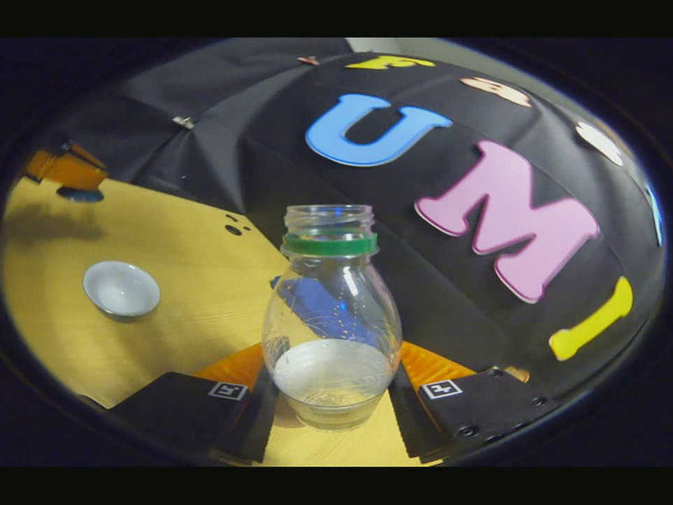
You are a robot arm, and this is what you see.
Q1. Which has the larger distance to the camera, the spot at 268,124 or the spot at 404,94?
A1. The spot at 268,124.

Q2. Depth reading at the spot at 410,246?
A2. 19.4 inches.

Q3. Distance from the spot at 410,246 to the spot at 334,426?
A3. 17.9 inches.

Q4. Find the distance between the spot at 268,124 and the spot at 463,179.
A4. 25.7 inches.

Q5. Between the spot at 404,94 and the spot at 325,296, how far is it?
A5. 26.1 inches.

